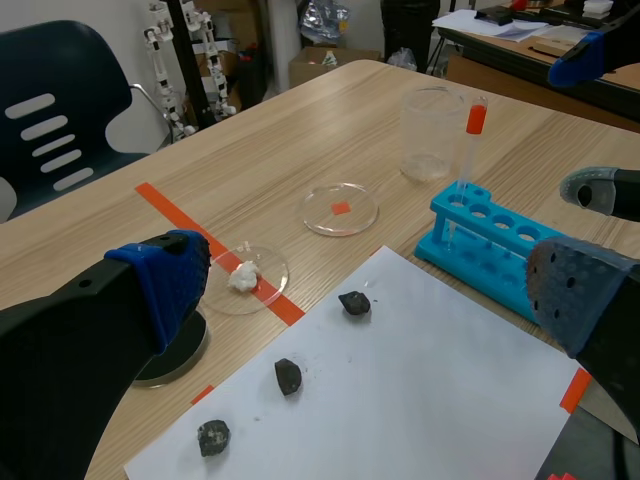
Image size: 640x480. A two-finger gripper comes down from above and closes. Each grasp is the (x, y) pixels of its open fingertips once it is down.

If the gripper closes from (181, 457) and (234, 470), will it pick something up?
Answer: No

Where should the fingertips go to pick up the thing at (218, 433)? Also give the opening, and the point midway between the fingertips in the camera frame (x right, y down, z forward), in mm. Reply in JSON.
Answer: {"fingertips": [[188, 465], [241, 419]], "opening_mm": 45, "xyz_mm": [-77, 140, 281]}

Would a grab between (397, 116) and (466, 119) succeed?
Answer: Yes

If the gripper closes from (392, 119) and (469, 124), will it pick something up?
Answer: Yes

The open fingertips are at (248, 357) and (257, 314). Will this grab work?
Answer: No

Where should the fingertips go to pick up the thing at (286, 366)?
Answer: [[264, 383], [314, 372]]

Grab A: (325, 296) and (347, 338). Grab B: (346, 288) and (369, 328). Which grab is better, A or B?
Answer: B

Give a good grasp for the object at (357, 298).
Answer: [[352, 281], [356, 336]]

